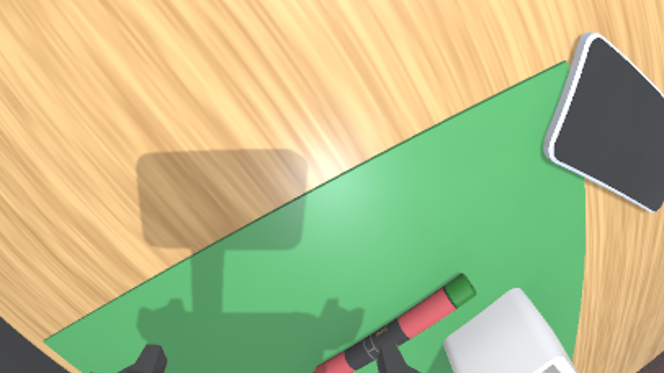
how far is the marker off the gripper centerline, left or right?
Roughly 7.0 cm right.

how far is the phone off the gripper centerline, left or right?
Roughly 19.0 cm right.

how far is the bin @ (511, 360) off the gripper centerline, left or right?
Roughly 14.2 cm right.

